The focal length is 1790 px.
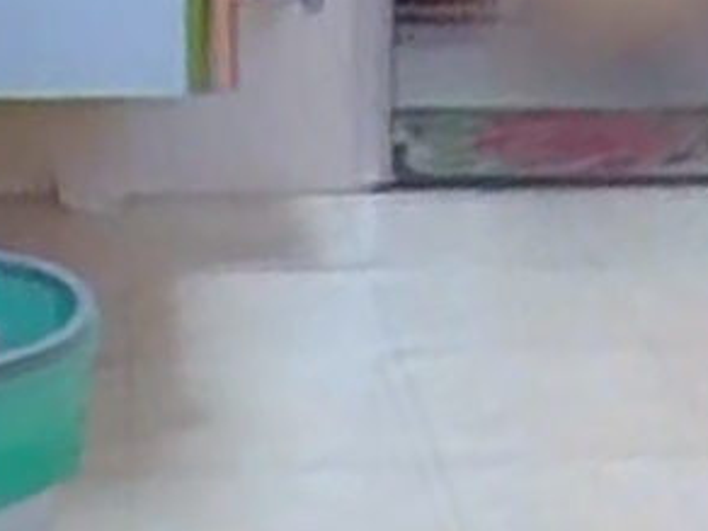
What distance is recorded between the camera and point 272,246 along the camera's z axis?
8.558 feet

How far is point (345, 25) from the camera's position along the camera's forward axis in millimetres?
2403

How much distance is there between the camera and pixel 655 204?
2.53m

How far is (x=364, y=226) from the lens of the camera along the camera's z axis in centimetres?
226.8

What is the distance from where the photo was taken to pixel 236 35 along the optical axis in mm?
1968

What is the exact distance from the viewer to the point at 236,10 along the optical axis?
76.23 inches

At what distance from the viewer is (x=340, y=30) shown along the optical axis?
7.661 ft

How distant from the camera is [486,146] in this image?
272.5cm

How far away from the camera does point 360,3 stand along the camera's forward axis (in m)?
2.48
